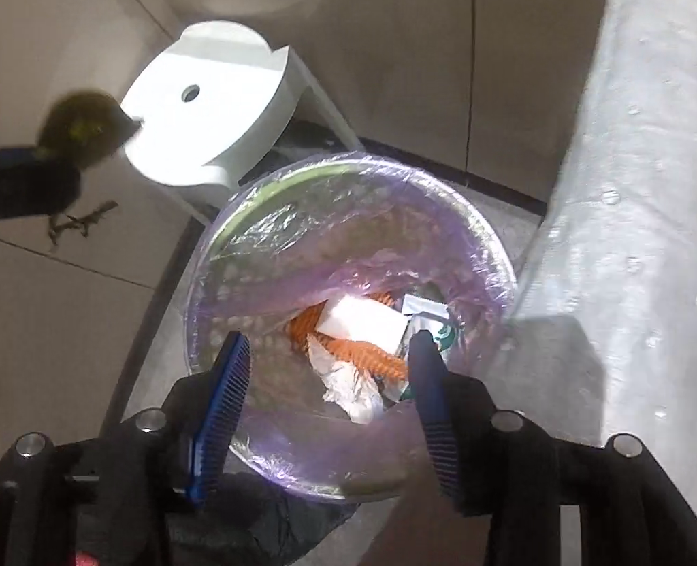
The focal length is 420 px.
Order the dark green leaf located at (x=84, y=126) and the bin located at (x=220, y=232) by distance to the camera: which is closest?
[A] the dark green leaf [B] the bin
[A]
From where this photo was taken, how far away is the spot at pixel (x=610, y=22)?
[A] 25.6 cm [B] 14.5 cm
[B]
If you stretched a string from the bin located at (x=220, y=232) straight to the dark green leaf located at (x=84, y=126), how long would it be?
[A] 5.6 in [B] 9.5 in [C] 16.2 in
[B]
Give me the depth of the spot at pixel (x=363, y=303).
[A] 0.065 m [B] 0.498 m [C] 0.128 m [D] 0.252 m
[B]
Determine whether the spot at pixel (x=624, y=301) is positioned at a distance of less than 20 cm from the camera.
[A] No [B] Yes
[B]
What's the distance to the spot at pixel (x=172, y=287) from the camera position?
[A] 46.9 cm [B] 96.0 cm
[B]
